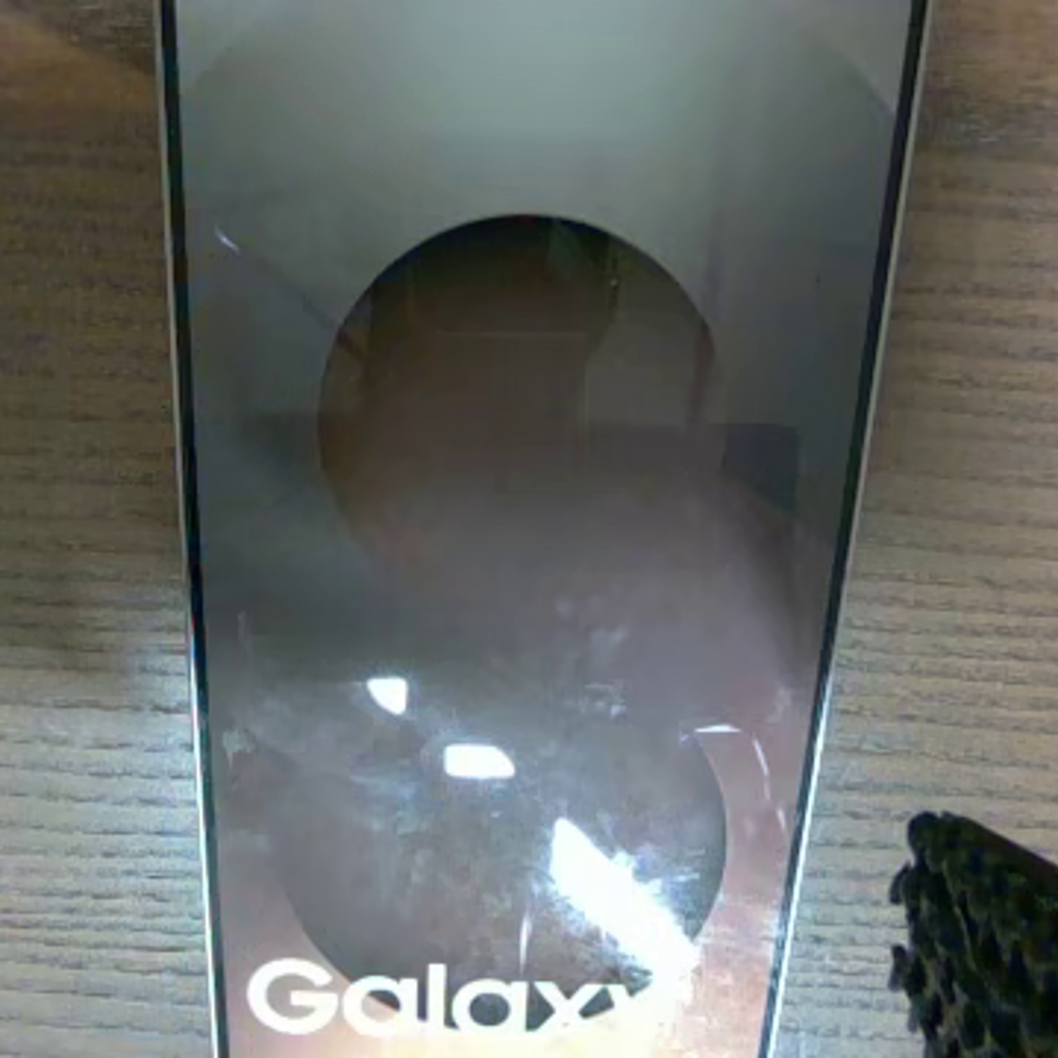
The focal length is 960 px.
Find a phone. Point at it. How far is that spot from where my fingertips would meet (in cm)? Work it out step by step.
Where the fingertips would meet: pixel (443, 868), depth: about 9.5 cm
Phone: pixel (539, 207), depth: about 10.0 cm
Forward = object depth - fingertip depth = 10.0 - 9.5 = 0.5 cm
Right of the fingertips: about 1.0 cm
Down from the fingertips: about -6.8 cm
Distance = sqrt(forward^2 + right^2 + down^2) = sqrt(0.5^2 + 1.0^2 + (-6.8)^2) = 6.9 cm
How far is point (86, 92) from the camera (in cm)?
10.5
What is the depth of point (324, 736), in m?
0.117
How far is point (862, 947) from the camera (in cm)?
13.9
